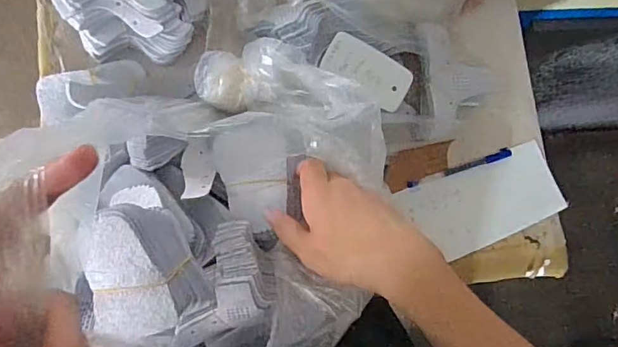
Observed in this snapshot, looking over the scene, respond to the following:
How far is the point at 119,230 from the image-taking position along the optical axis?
1.205ft

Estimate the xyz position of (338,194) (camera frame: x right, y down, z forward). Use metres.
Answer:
(0.024, 0.017, 0.388)

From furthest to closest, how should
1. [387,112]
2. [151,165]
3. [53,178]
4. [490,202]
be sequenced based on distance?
1. [490,202]
2. [387,112]
3. [151,165]
4. [53,178]

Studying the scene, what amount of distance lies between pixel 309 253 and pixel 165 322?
12.6 cm

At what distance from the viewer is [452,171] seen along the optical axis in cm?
60.7

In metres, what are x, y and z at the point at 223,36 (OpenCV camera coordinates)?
(-0.094, -0.151, 0.529)

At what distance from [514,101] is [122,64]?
1.612 feet

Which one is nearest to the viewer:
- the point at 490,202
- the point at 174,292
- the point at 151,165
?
the point at 174,292

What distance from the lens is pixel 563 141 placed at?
4.824 feet

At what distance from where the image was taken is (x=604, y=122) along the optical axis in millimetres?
1365

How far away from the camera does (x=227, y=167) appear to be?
478 millimetres

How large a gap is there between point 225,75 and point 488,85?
338mm

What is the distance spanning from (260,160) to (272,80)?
78mm

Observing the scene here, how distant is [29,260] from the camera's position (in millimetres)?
211

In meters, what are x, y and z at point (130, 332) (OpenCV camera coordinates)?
(-0.142, 0.127, 0.386)

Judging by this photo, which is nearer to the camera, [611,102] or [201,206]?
[201,206]

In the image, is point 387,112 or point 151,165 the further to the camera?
point 387,112

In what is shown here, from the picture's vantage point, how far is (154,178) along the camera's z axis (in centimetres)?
45.4

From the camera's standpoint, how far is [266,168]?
0.470 metres

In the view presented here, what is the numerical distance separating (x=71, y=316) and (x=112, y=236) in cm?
15.0

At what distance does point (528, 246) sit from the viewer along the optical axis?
606 mm

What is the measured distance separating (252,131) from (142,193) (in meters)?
0.117
